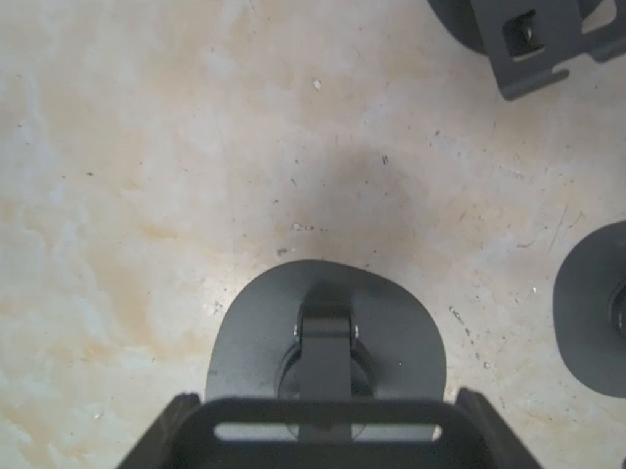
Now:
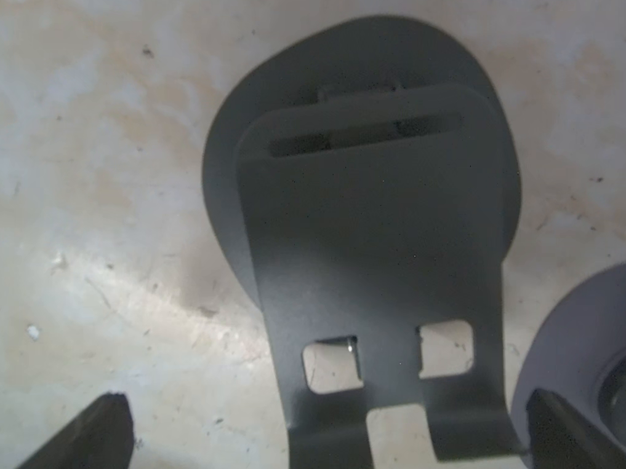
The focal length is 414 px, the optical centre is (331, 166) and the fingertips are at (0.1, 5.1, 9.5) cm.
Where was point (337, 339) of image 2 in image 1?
[522, 16]
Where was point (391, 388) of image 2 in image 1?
[563, 44]
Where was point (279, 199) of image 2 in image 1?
out of view
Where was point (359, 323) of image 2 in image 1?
out of view
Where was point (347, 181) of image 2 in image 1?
out of view
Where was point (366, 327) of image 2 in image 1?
out of view
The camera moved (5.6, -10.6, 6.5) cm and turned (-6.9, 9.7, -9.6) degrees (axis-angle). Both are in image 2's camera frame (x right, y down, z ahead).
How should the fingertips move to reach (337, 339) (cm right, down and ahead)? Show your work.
Same point in image 1: (522, 16)
Lens distortion: small
Without the rotation = (522, 16) rotated by (6.9, -9.7, 9.6) degrees = (475, -2)
Shift in y = -2 - 339 = -341 px
Pixels from centre = -2 - 166 = -168 px
Depth = (focal length * move down - pixels from centre * move ahead) / shift = (414 * (-10.6) - (-168) * 6.5) / (-341) = (-4388.4 - (-1092)) / (-341) = -3296.4 / (-341) = 9.7 cm
Right of the camera: about 0.1 cm
Down from the camera: about 3.8 cm
Offset = (right, down, depth) - fingertips = (0.1, 3.8, 9.7) - (0.1, 5.1, 9.5) = (0.0, -1.3, 0.2) cm
Between the fingers? maybe
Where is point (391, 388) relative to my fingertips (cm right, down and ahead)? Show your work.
Same point in image 1: (563, 44)
Lens distortion: small
Without the rotation = (563, 44) rotated by (6.9, -9.7, 9.6) degrees = (505, 34)
Shift in y = 34 - 388 = -354 px
Pixels from centre = 34 - 166 = -132 px
Depth = (focal length * move down - pixels from centre * move ahead) / shift = (414 * (-10.6) - (-132) * 6.5) / (-354) = (-4388.4 - (-858)) / (-354) = -3530.4 / (-354) = 10.0 cm
Right of the camera: about 1.5 cm
Down from the camera: about 5.0 cm
Offset = (right, down, depth) - fingertips = (1.5, 5.0, 10.0) - (0.1, 5.1, 9.5) = (1.4, -0.1, 0.5) cm
Between the fingers? yes
